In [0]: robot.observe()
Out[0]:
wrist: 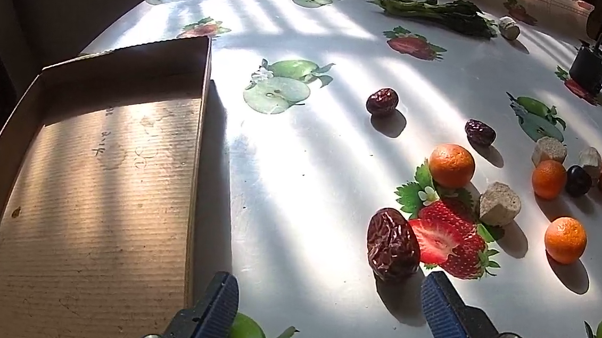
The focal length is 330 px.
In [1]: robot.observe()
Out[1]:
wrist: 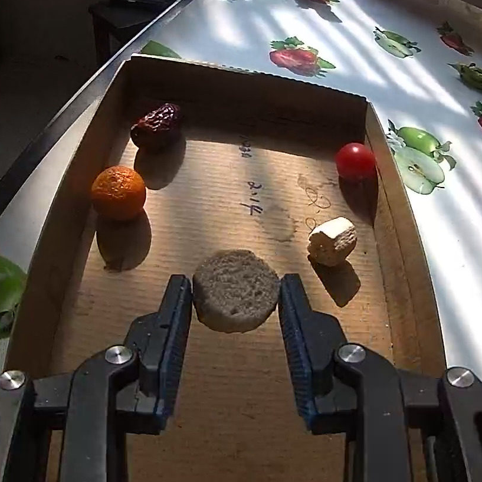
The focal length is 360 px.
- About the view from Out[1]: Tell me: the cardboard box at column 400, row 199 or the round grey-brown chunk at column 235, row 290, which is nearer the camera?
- Looks like the round grey-brown chunk.
